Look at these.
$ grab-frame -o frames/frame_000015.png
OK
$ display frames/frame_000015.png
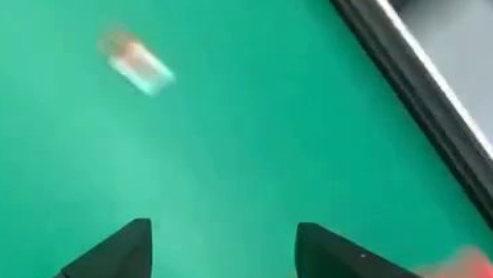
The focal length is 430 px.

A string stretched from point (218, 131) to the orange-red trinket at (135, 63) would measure 70 millimeters.
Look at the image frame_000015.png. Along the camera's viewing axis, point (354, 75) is 323 millimeters out.
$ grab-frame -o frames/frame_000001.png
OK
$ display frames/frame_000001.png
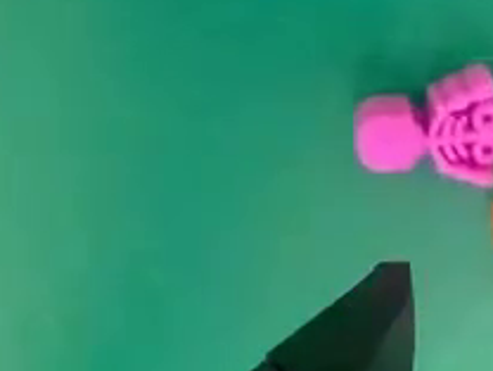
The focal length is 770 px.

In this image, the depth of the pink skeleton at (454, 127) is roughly 120 millimeters.
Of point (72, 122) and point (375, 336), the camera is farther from point (72, 122).
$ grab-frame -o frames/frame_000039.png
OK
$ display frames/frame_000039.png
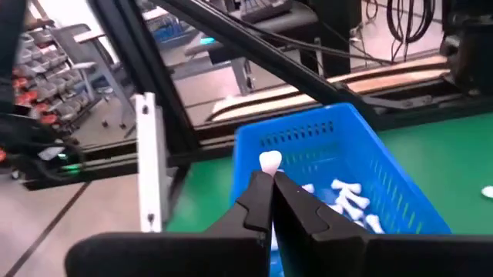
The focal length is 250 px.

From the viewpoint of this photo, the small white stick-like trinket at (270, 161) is 105 millimeters away.
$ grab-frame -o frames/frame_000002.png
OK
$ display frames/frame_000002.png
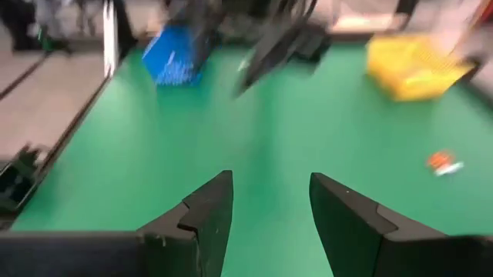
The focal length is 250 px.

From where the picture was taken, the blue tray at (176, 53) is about 583 millimeters away.
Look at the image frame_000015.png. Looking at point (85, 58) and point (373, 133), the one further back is point (373, 133).
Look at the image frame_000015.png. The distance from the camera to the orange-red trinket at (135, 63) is 275 millimeters.
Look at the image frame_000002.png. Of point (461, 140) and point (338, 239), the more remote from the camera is point (461, 140).
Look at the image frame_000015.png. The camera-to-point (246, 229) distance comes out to 265 millimeters.
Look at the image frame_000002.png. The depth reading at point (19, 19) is 569 millimeters.
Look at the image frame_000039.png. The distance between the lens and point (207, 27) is 241 millimeters.
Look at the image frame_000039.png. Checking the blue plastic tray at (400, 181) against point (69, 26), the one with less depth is the blue plastic tray at (400, 181).
